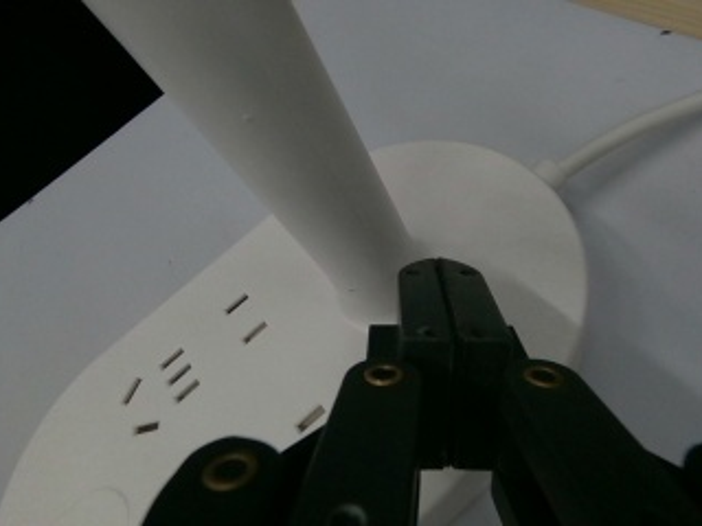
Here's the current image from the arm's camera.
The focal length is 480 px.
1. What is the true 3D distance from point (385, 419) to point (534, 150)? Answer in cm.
14 centimeters
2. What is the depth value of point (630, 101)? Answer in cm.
17 centimeters
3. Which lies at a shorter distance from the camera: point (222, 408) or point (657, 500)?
point (657, 500)
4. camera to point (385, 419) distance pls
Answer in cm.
6 centimeters
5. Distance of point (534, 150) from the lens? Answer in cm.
17 centimeters
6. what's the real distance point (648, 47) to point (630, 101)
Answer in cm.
3 centimeters
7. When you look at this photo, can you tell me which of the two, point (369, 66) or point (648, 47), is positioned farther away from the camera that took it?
point (369, 66)
